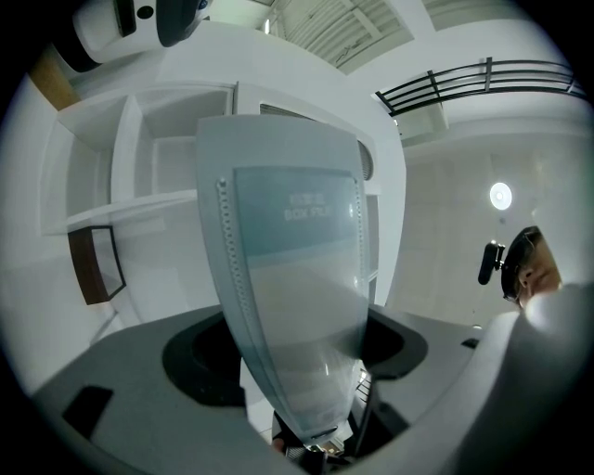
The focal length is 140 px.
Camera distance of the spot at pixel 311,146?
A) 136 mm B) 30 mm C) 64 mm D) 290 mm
C

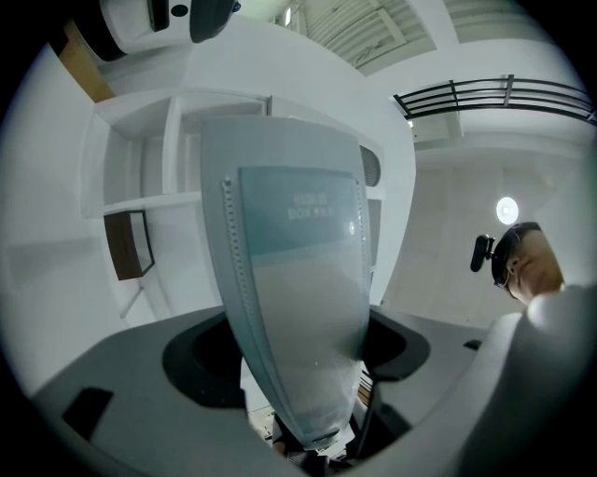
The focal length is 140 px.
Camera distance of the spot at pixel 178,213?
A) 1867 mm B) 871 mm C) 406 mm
C

